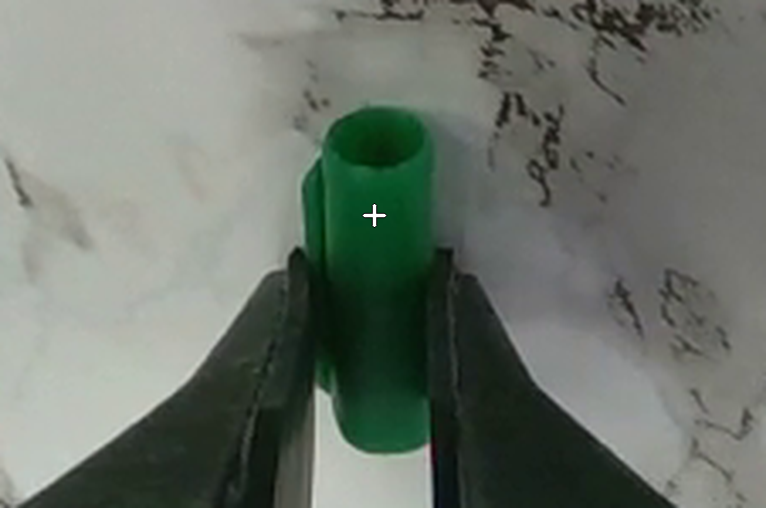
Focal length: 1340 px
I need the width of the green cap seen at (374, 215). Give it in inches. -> approximately 0.5 inches
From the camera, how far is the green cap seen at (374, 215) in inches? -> approximately 5.2 inches
